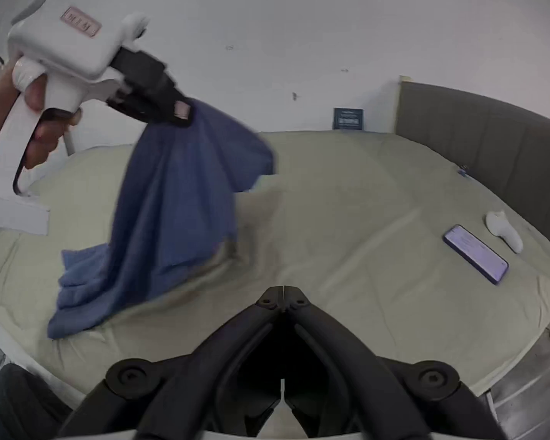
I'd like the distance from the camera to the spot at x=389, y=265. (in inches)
13.5 inches
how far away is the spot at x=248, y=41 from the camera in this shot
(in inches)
33.2 inches
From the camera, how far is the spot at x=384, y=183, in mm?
549 millimetres
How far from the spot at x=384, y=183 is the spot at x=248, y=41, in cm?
95.7 centimetres
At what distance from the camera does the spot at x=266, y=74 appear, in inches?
37.4 inches
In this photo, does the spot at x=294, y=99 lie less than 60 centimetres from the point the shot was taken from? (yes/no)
no
